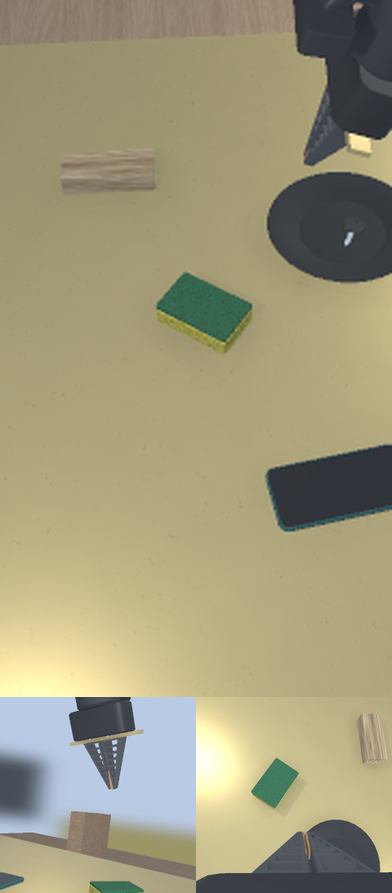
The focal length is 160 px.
the point at x=319, y=795 range from camera - 0.402 metres
viewer distance to the point at x=204, y=716 - 0.406 metres
the sponge near x=274, y=783-to-block near x=371, y=739 depth gap - 0.057 metres
